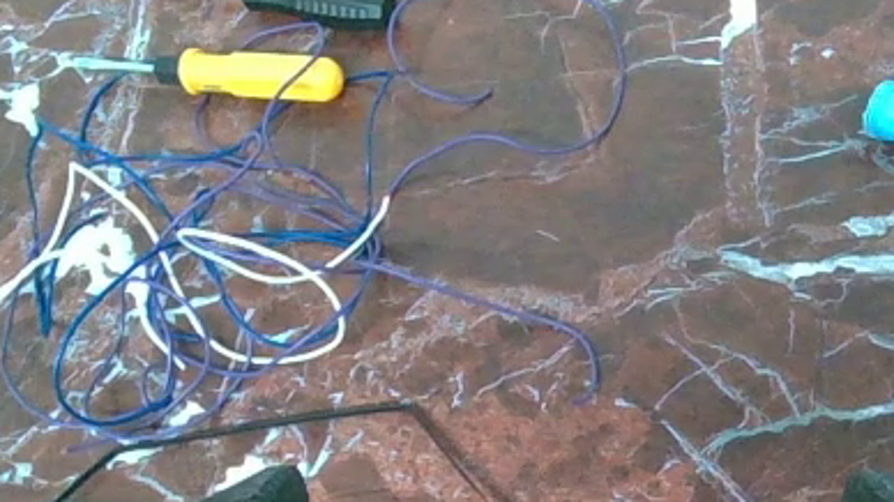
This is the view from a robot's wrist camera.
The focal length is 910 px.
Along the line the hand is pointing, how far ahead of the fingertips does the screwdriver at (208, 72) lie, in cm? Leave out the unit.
26.1
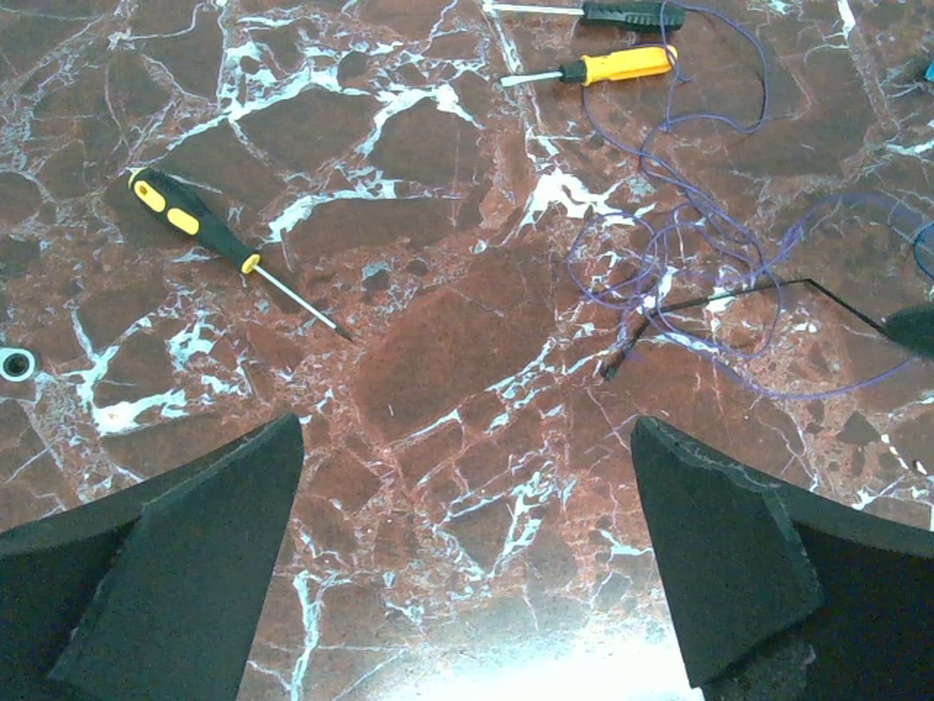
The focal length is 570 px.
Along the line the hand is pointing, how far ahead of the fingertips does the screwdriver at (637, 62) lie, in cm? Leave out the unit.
32.5
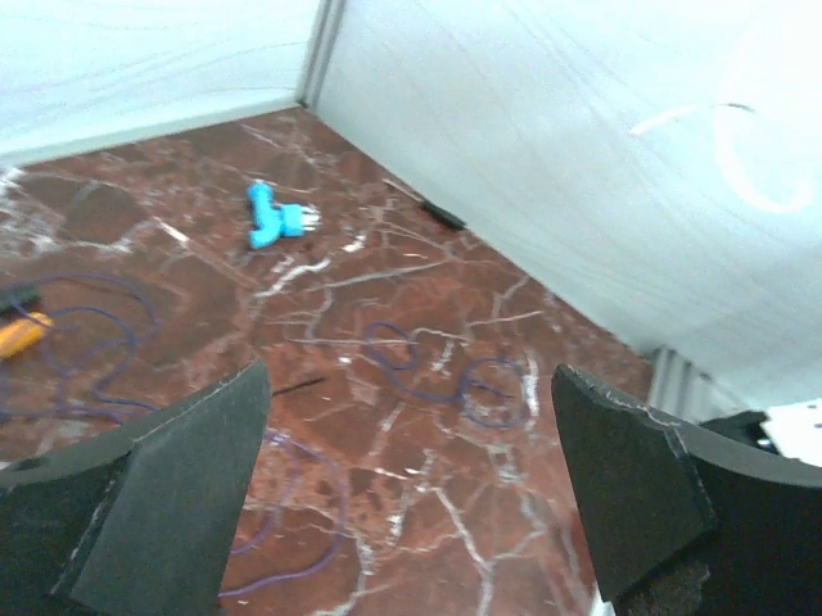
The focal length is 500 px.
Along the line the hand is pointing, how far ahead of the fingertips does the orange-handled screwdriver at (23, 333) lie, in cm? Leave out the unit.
15.1
